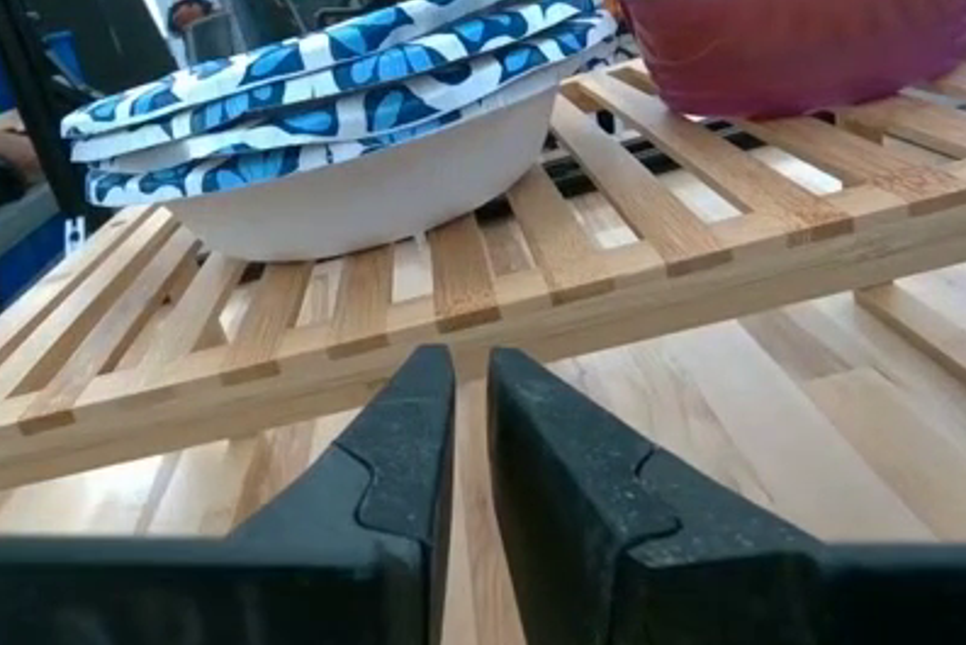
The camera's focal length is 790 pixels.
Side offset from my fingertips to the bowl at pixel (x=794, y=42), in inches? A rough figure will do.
Roughly 4 in right for the bowl at pixel (x=794, y=42).

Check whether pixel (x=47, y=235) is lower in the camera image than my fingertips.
No.

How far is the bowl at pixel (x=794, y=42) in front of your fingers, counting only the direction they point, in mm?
146 mm in the pointing direction.

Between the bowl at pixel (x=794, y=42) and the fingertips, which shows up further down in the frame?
In the frame, the fingertips appear further down.

